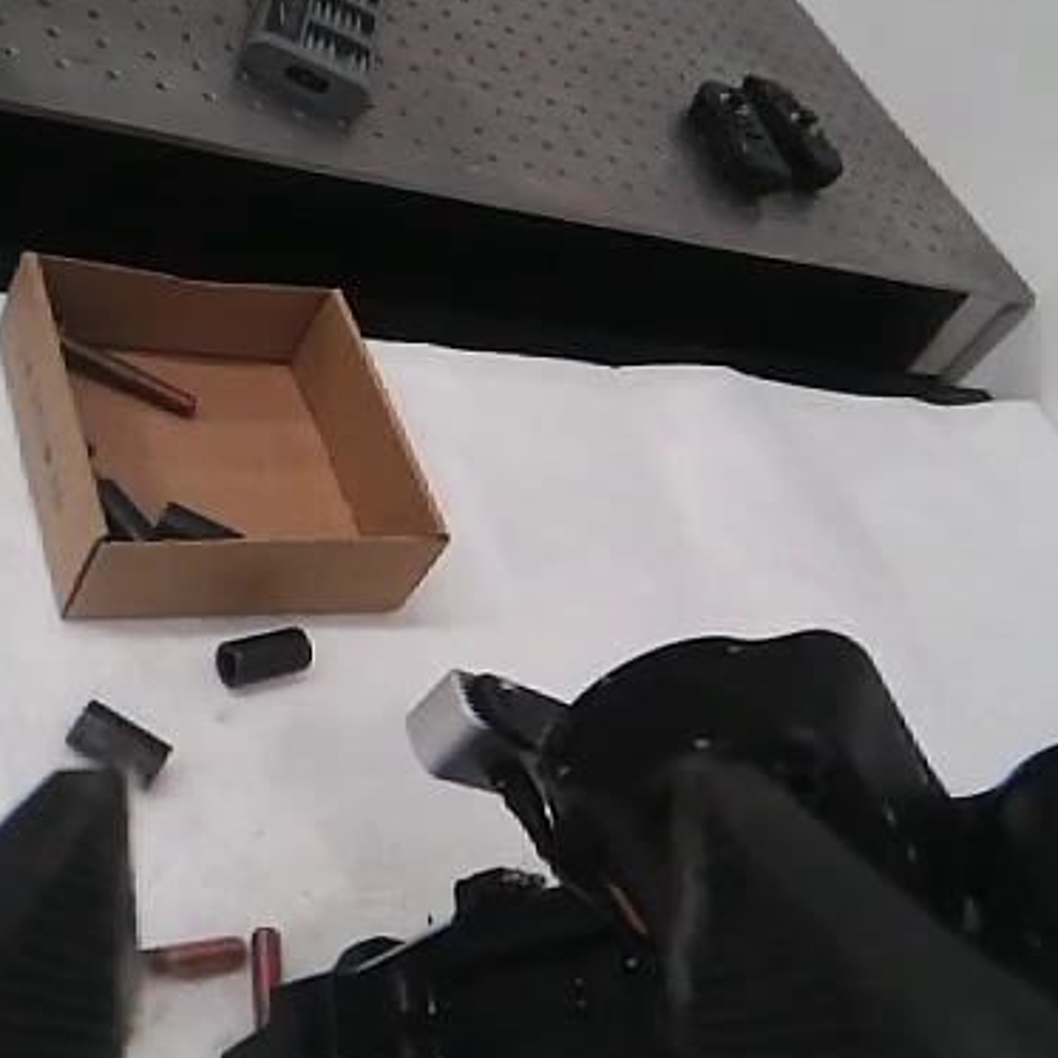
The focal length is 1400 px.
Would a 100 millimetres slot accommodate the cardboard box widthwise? Nope
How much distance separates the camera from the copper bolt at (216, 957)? 450 millimetres
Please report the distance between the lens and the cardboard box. 630 millimetres
